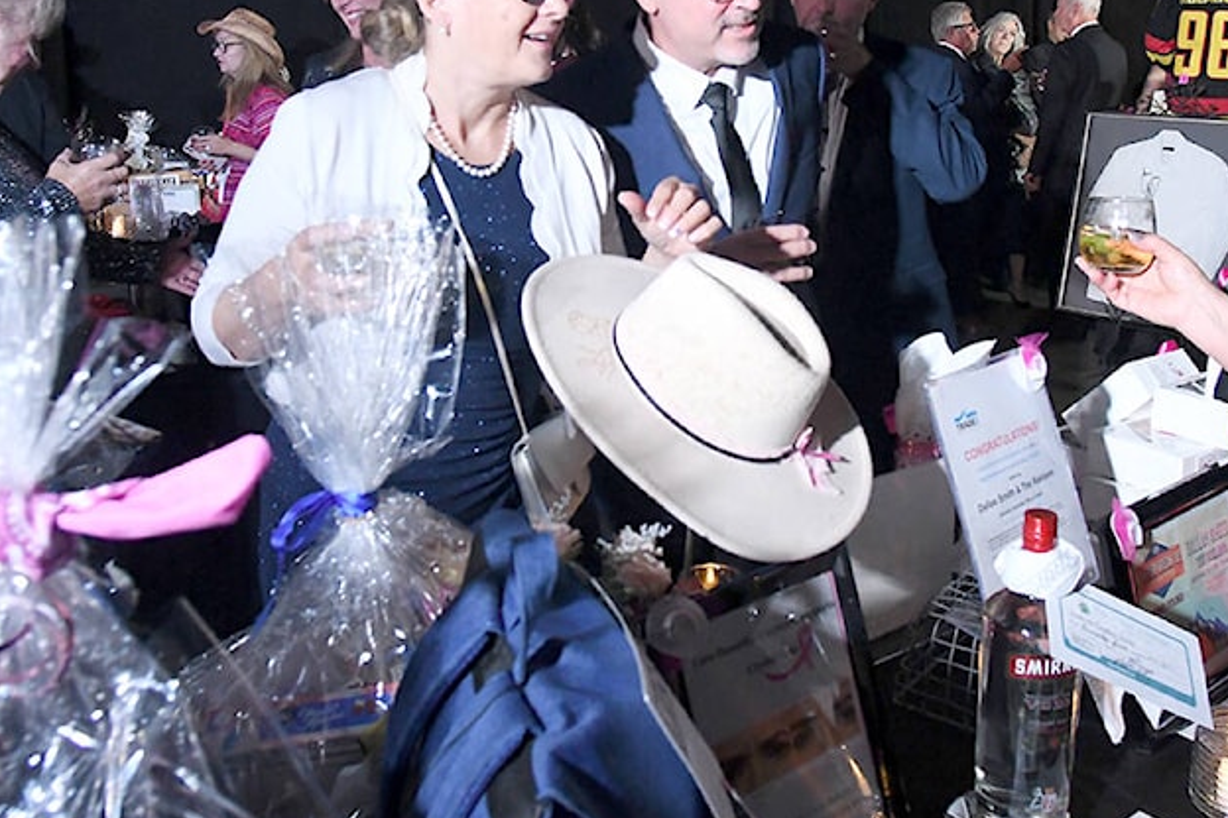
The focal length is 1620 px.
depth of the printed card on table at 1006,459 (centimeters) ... 157.5
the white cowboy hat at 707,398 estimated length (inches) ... 13.4
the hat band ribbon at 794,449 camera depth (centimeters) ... 142.7
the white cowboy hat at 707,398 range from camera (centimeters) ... 135.5
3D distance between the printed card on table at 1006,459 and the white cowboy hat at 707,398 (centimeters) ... 38.1
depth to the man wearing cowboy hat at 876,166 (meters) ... 2.815
